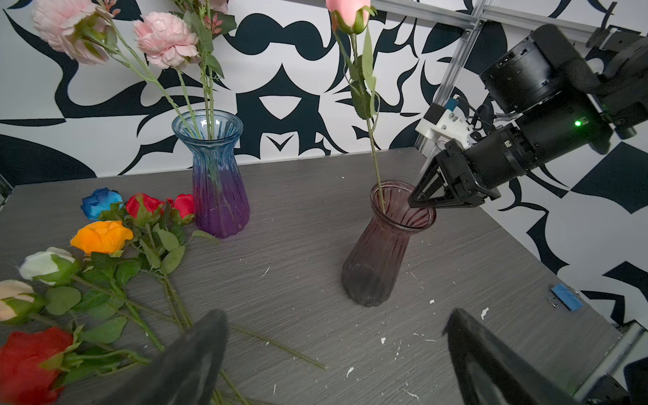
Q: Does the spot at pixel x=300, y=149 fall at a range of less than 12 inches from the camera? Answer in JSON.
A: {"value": false}
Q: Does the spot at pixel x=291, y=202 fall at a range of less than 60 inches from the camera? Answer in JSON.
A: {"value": true}
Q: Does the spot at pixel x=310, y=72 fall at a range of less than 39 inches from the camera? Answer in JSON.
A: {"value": true}
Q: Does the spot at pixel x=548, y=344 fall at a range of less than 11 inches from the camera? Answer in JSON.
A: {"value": false}
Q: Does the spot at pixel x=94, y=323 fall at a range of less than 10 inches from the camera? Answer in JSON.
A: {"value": false}
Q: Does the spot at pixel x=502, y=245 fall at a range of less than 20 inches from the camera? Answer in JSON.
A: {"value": false}
